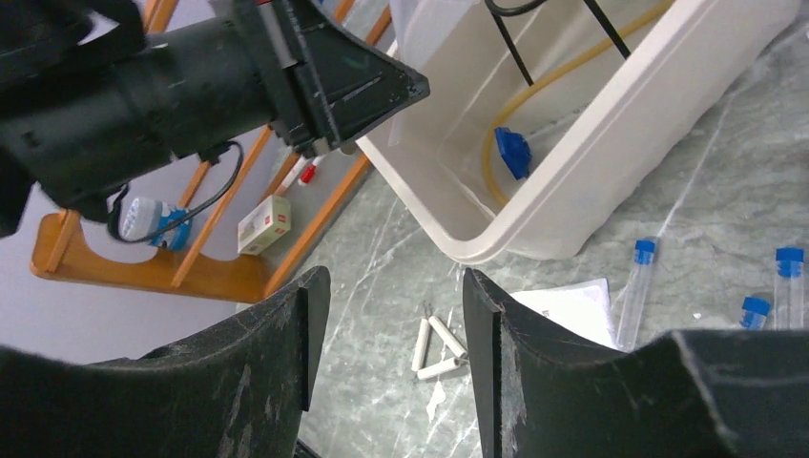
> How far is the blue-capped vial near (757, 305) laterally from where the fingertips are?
220 millimetres right.
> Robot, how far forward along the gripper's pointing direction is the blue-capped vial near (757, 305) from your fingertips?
46 millimetres.
